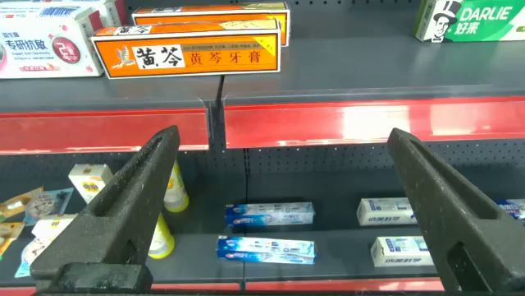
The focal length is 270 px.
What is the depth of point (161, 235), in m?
0.545
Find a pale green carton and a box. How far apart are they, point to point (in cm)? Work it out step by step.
Pale green carton: at (467, 20), depth ≈ 34.7 cm
Box: at (230, 48), depth ≈ 28.7 cm
Gap in the image plane ≈ 30.9 cm
Depth gap = 34.7 - 28.7 = 6.0 cm
Straight-line distance = sqrt(gap in the image plane^2 + depth gap^2) = sqrt(30.9^2 + 6.0^2) = 31.5 cm
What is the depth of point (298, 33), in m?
0.398
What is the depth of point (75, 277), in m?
0.063
